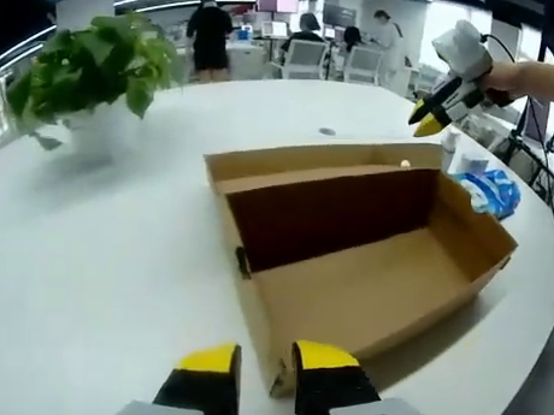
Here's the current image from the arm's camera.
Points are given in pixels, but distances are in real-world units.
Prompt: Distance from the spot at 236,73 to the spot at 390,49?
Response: Approximately 82.9 in

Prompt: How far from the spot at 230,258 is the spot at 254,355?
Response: Approximately 4.4 in

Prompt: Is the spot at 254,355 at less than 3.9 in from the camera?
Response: No

